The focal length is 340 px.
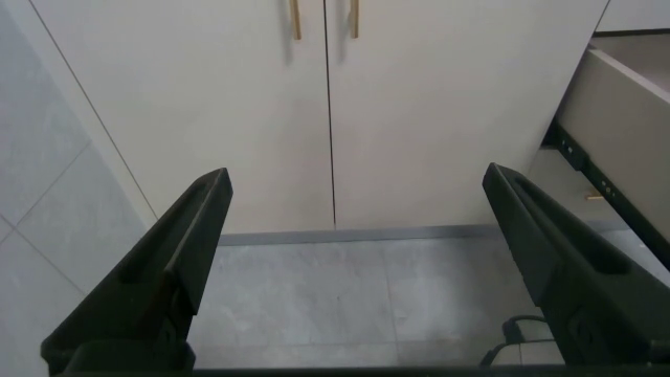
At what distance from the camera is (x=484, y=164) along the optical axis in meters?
0.698

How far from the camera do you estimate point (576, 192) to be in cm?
75.5

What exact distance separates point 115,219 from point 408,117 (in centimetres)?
63.4

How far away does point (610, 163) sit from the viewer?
0.520 meters

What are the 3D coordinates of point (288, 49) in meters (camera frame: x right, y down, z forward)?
(-0.070, -0.220, 0.524)

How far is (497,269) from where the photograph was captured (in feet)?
2.873

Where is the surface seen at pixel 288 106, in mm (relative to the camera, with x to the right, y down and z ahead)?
(-79, -149, 592)

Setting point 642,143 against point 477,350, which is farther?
point 477,350

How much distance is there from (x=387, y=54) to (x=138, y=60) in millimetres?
393

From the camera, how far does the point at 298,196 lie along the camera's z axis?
74.9cm

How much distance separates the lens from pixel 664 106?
0.431 m

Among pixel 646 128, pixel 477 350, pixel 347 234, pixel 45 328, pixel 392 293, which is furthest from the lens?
pixel 347 234

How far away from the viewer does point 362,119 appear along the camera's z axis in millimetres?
617

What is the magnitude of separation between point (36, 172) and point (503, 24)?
30.28 inches

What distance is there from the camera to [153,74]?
548 millimetres

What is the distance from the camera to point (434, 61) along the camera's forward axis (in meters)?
0.542

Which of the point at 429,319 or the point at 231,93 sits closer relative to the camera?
the point at 231,93

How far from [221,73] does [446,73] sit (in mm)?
369

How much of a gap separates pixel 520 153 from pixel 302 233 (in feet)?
1.842

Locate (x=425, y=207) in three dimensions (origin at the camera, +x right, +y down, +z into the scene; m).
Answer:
(0.213, 0.038, 0.788)

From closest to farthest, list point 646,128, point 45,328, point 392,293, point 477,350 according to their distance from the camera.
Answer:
1. point 646,128
2. point 45,328
3. point 477,350
4. point 392,293

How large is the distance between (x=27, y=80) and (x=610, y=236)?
1334 millimetres
